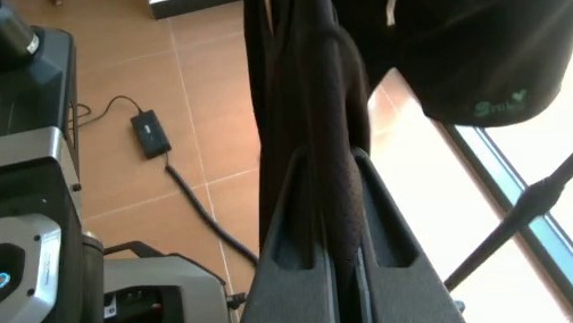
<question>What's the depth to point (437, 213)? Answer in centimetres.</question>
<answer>122.1 centimetres</answer>
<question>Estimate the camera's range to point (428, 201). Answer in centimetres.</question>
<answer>124.8 centimetres</answer>
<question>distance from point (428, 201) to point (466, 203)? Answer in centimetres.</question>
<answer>13.3 centimetres</answer>
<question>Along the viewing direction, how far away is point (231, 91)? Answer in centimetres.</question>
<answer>163.8 centimetres</answer>
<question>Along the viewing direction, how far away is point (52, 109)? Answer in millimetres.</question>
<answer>503 millimetres</answer>
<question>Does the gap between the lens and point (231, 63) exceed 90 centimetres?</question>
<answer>yep</answer>
